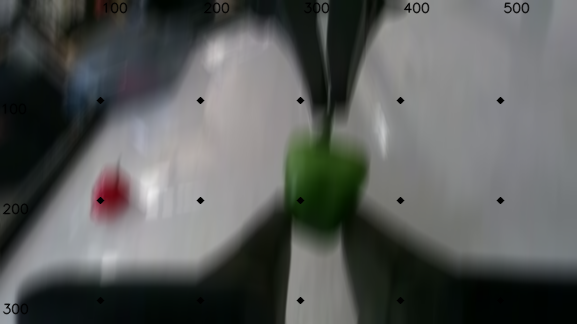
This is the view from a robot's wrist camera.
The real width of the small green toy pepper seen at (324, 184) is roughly 2.6 centimeters.
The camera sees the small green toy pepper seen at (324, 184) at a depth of 8.8 centimeters.
